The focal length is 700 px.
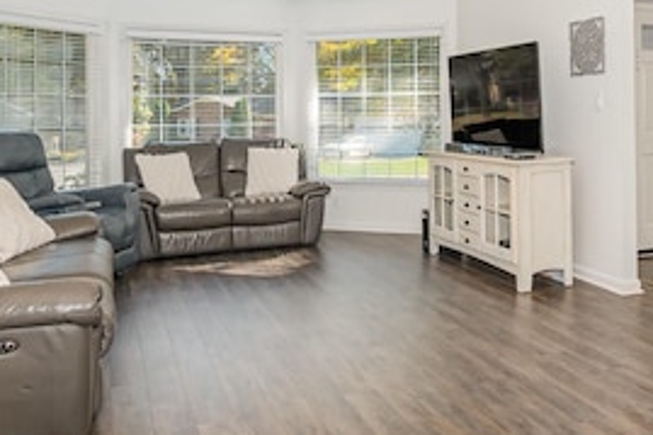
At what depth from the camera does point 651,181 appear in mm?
5338

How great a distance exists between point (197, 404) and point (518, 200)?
2351 millimetres

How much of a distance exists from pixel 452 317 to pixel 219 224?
2642 mm

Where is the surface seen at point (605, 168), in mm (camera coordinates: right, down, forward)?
(1789, -308, 4261)

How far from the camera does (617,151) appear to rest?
4.13 m

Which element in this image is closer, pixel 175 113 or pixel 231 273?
pixel 231 273

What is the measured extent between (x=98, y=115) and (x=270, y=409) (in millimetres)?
4494

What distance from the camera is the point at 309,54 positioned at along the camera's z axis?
7076 mm

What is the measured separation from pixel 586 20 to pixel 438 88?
249 cm

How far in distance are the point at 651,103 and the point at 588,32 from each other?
1.38 meters

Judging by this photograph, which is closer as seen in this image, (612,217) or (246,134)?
(612,217)

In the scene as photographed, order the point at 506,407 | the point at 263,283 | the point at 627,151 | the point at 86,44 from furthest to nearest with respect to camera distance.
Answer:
the point at 86,44, the point at 263,283, the point at 627,151, the point at 506,407

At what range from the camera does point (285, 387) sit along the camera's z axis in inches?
122

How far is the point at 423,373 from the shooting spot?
3.15 meters

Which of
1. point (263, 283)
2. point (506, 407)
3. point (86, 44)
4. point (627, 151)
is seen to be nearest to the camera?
point (506, 407)

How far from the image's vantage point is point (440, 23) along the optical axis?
21.3 feet

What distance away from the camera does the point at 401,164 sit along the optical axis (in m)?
6.89

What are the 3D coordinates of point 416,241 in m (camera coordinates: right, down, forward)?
(0.84, 0.20, 6.38)

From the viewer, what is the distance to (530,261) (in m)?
4.42

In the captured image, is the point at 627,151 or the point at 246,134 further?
the point at 246,134

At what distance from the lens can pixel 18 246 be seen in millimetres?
4013

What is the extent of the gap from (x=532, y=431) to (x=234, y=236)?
3.90m

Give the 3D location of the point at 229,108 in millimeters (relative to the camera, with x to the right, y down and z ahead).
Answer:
(-918, -1114, 7143)
